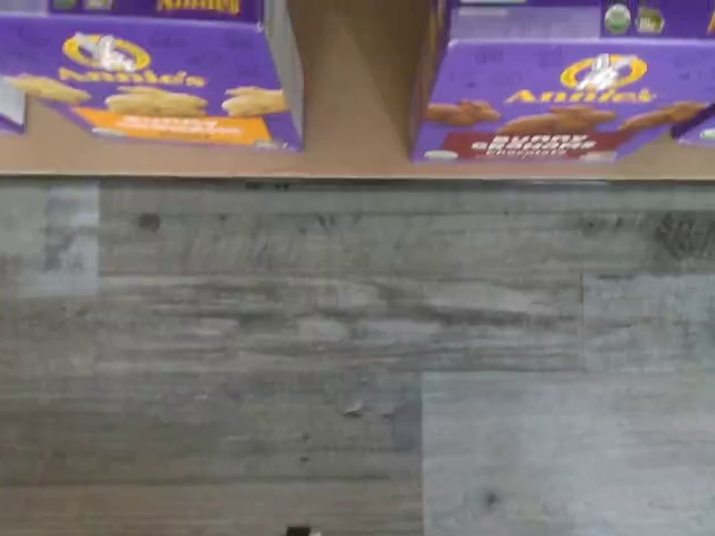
Find the distance between the point at (303, 385) and the camera. Give it in centimeters.
It's about 51.4 centimetres away.
Which is closer to where the photo was taken from, the point at (505, 136) or the point at (577, 60)?
The point at (577, 60) is nearer the lens.
Can you tell if the point at (610, 251) is more than 40 centimetres away from the camera?
yes
